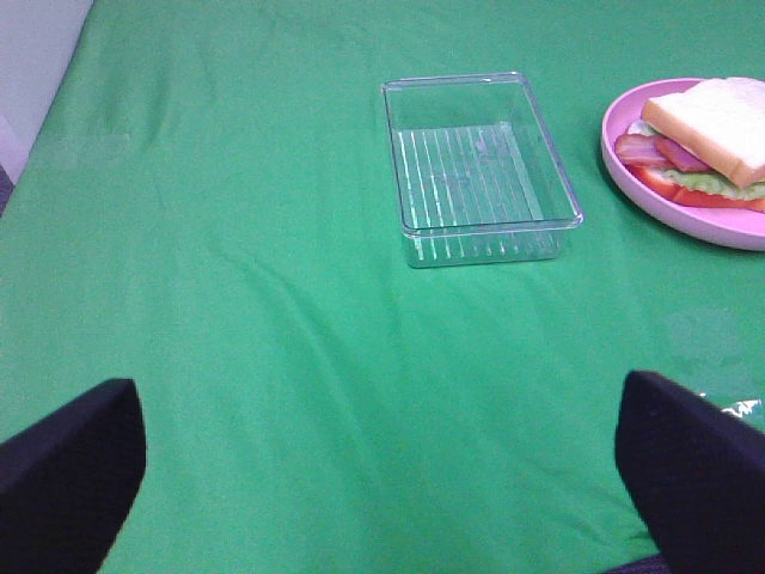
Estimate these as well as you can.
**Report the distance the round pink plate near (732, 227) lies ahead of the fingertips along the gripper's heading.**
Looks like 32.5 centimetres.

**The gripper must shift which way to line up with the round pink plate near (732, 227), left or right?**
My answer: right.

